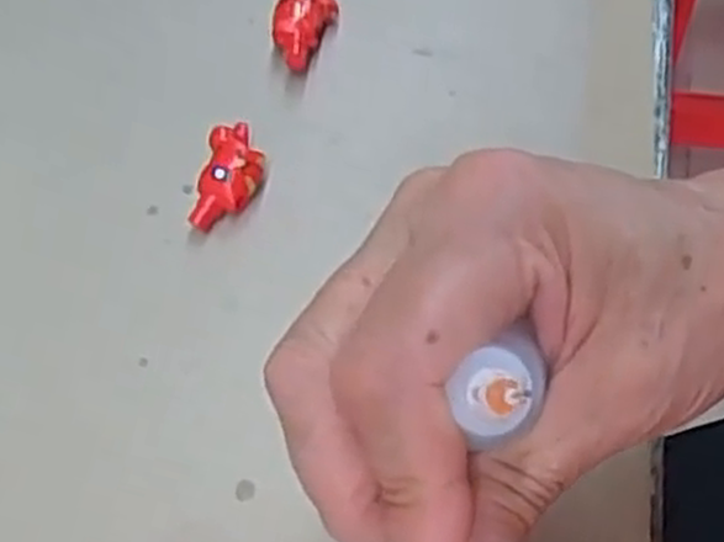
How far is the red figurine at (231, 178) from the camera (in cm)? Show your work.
Opposite edges: (236, 122), (206, 234)
Actual size ≈ 3.7 cm
Apparent size = √((236 − 206)² + (234 − 122)²) = 116 px
Focal length ≈ 980 px
Depth = focal length × actual size ÷ apparent size = 980 × 3.7 ÷ 116 = 31.3 cm
